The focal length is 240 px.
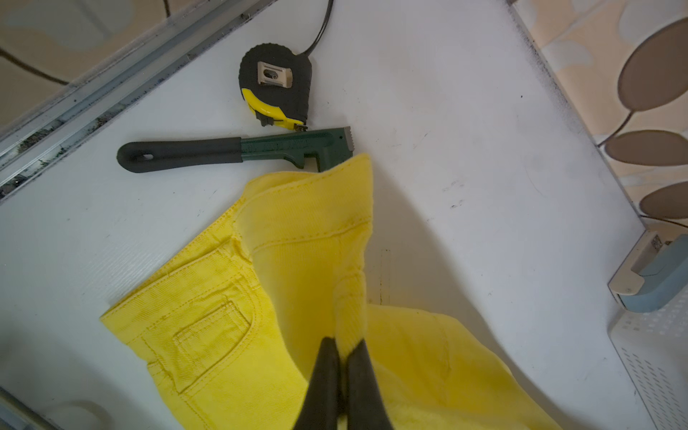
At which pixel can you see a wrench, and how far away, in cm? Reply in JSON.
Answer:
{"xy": [231, 151], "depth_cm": 23.7}

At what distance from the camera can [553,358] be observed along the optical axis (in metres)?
0.356

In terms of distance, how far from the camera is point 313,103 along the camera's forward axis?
0.275 m

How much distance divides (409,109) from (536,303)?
0.320m

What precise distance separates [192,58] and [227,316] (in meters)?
0.252

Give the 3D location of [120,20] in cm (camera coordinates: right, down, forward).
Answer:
(-22.5, -18.2, 24.2)

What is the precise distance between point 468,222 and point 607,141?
12.62 inches

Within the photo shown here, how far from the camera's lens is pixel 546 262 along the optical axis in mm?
360

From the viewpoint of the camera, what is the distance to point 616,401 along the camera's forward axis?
1.270 ft

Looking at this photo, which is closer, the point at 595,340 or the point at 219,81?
the point at 219,81

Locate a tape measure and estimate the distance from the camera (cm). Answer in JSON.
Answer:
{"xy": [278, 88], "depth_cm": 23.4}

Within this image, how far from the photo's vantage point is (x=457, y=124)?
327 millimetres

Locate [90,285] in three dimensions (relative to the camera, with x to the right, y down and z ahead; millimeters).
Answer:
(-227, 61, 215)

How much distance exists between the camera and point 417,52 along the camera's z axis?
31.4 cm

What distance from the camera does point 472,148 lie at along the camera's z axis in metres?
0.332

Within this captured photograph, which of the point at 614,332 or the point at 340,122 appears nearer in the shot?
the point at 340,122

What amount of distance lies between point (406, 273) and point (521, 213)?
201 millimetres

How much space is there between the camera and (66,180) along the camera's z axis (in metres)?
0.213

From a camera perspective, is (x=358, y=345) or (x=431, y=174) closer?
(x=358, y=345)
